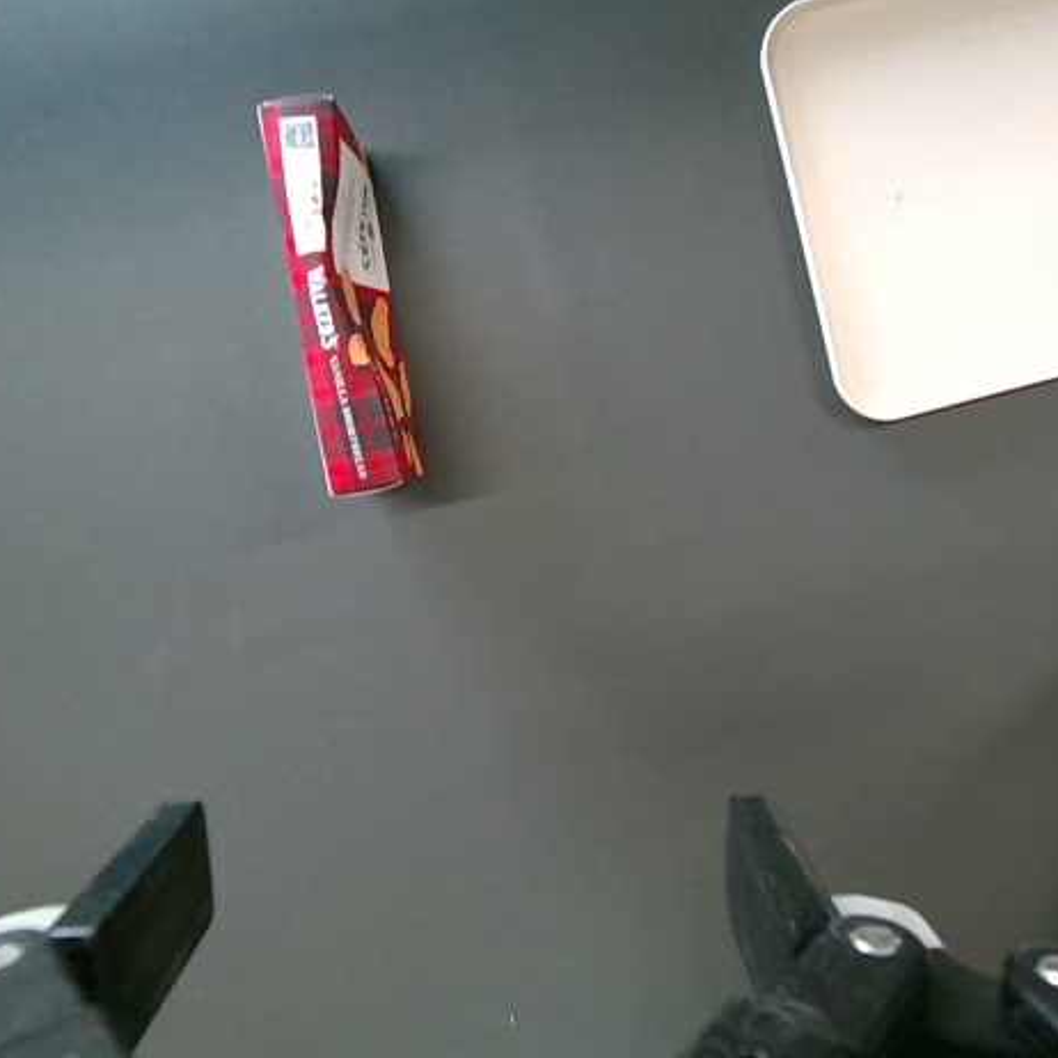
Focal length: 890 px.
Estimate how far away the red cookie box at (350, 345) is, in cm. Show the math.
Real size ≈ 21.2 cm
Edges: (305, 96), (377, 488)
Apparent size = sqrt((377 - 305)^2 + (488 - 96)^2) = 399 px
Depth = focal length * real size / apparent size = 890 * 21.2 / 399 = 47.3 cm
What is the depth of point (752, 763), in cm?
60.4
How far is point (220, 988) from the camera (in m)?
0.63
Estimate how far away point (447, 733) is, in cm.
60.7
